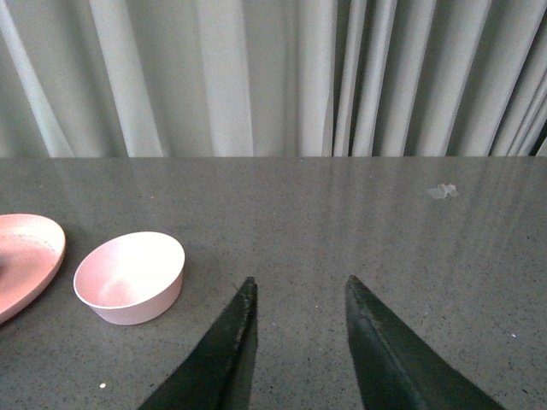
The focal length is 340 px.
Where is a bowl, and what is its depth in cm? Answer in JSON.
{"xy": [128, 279], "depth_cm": 41.3}
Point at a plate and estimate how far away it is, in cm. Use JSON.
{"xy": [32, 243], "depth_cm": 47.3}
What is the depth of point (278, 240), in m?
0.485
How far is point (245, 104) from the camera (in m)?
0.649
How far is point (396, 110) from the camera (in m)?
0.658
